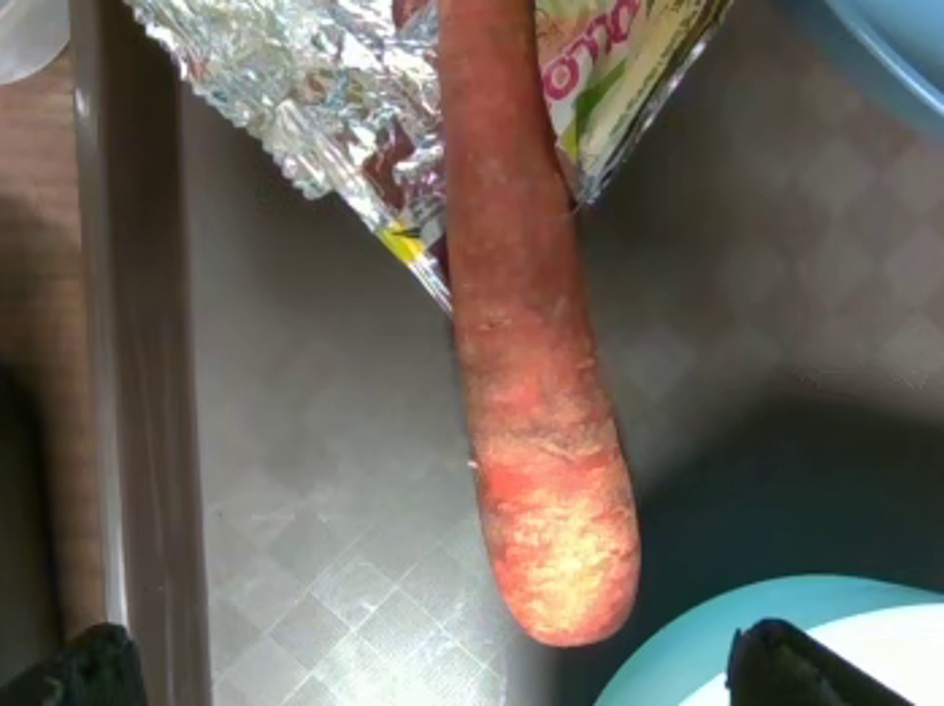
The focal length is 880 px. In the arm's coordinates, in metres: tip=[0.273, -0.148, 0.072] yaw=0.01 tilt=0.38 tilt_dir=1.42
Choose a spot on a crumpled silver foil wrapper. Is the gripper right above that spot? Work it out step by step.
Crumpled silver foil wrapper: pixel (290, 33)
Going straight down, the gripper lands at: (401, 495)
Gap right in the image ≈ -0.021 m
Gap up in the image ≈ 0.085 m
Image right, in the arm's axes = (cos(yaw), sin(yaw)) = (cos(0.01), sin(0.01)) = (1.000, 0.010)
Image up, in the arm's axes = (-sin(yaw), cos(yaw)) = (-0.010, 1.000)
Move = gap right × image right + gap up × image up = -0.021 × (1.000, 0.010) + 0.085 × (-0.010, 1.000) = (-0.022, 0.085) m
Target = tip + move = (0.273, -0.148) + (-0.022, 0.085) = (0.251, -0.063) m
Distance to move = √((-0.022)² + 0.085²) = 0.088 m
Lined up (within 0.02 m)? 0.088 ≥ 0.02, so no
